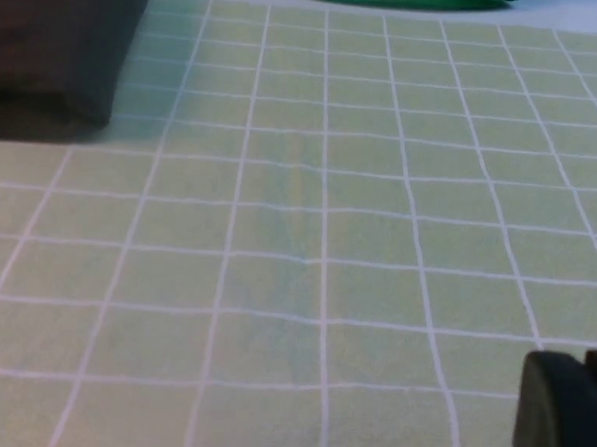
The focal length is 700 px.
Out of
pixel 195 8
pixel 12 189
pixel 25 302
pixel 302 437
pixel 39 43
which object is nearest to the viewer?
pixel 302 437

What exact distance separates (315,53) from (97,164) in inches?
7.98

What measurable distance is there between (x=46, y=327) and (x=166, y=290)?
51 millimetres

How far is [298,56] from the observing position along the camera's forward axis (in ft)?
1.684

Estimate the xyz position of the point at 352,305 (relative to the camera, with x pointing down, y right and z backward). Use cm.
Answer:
(3.7, 2.5, -31.8)

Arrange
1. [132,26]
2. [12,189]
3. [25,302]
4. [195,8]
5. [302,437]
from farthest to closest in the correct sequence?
[195,8] → [132,26] → [12,189] → [25,302] → [302,437]

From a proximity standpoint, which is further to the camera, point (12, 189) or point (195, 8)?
point (195, 8)

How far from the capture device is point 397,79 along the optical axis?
1.633ft

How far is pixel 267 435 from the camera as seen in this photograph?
0.262 m

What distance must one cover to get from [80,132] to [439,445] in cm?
26.9

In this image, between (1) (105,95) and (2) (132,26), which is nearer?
(1) (105,95)

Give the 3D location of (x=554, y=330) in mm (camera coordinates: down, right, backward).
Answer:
(49, 116, -315)

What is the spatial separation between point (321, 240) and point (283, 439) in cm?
11.7

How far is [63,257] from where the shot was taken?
0.326m

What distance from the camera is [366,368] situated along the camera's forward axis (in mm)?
290

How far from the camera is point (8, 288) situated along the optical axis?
307 mm

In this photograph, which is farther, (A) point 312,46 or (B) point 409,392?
(A) point 312,46

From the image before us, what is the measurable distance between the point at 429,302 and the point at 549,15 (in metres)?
0.402

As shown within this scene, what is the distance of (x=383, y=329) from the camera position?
0.308 meters

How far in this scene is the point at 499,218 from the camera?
38.0 cm

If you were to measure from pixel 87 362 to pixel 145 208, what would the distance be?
0.101m

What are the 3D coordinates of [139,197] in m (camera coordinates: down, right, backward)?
(-0.013, -0.082, -0.366)

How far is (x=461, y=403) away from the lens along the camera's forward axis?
0.918 feet
